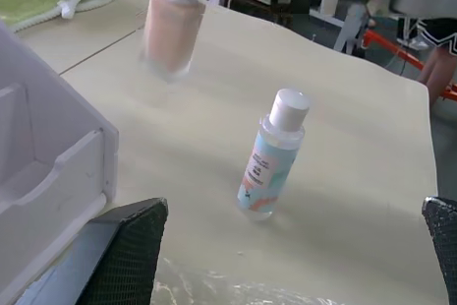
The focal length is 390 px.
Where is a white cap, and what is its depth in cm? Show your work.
Location: (291, 107)
Opposite edges: (283, 130), (296, 91)
Apparent span = √((296 - 283)² + (130 - 91)²) = 41 px
Physical span ≈ 2.7 cm
Depth = focal length × physical span / apparent span = 390 × 2.7 / 41 = 25.7 cm
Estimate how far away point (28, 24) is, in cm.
40.7
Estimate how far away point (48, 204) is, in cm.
20.8
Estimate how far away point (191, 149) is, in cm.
34.5
